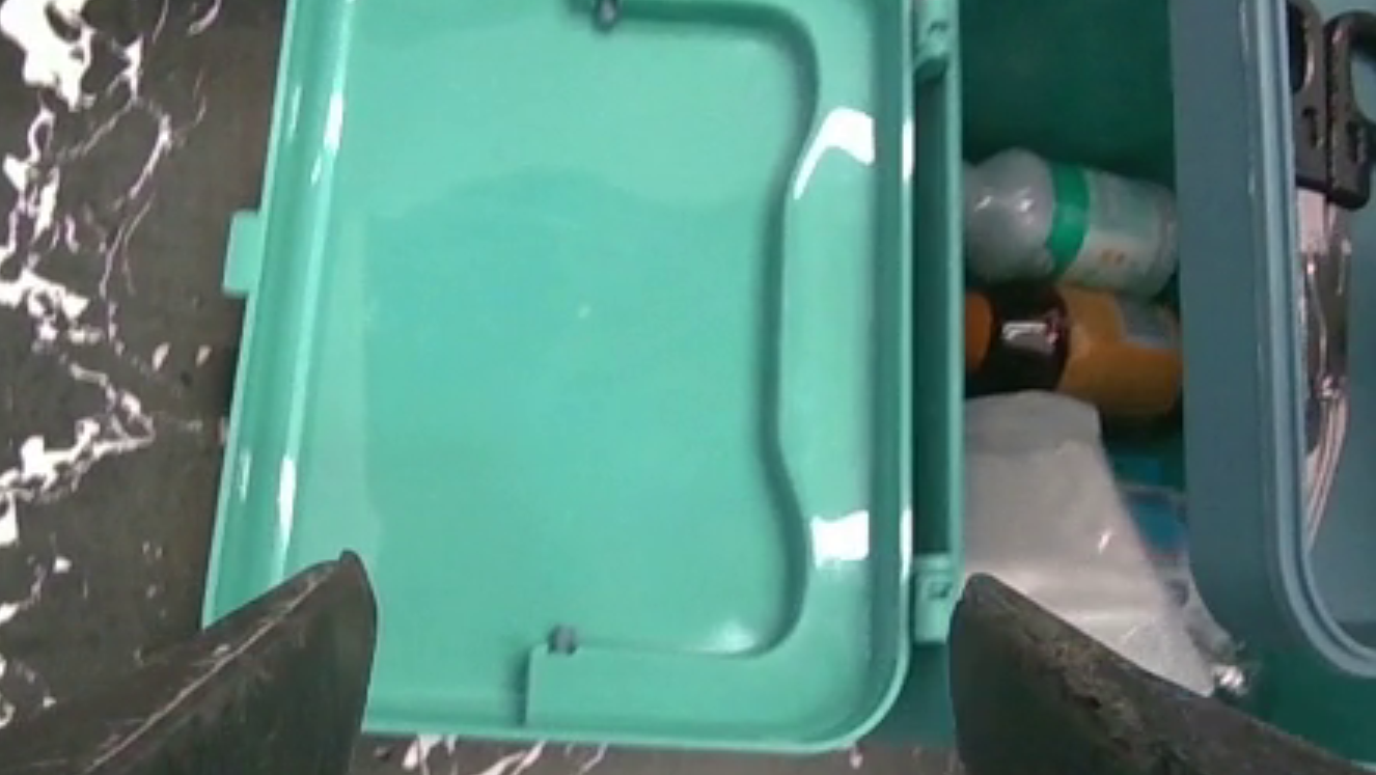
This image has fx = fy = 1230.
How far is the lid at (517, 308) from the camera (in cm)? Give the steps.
Real span: about 15.9 cm
Endpoints: (235, 291), (906, 333)
Span in pixels = sqrt((906 - 235)^2 + (333 - 291)^2) = 672 px
Depth = focal length * real span / span in pixels = 1230 * 15.9 / 672 = 29.1 cm
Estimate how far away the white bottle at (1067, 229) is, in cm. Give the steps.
Real span: about 3.8 cm
Endpoints: (1064, 279), (1073, 167)
Span in pixels = sqrt((1073 - 1064)^2 + (279 - 167)^2) = 112 px
Depth = focal length * real span / span in pixels = 1230 * 3.8 / 112 = 41.7 cm
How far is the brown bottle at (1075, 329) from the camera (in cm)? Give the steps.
Real span: about 3.6 cm
Endpoints: (1066, 394), (1081, 290)
Span in pixels = sqrt((1081 - 1066)^2 + (394 - 290)^2) = 105 px
Depth = focal length * real span / span in pixels = 1230 * 3.6 / 105 = 42.2 cm
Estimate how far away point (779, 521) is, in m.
0.30
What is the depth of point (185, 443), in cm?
35.1
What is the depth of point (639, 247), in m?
0.32
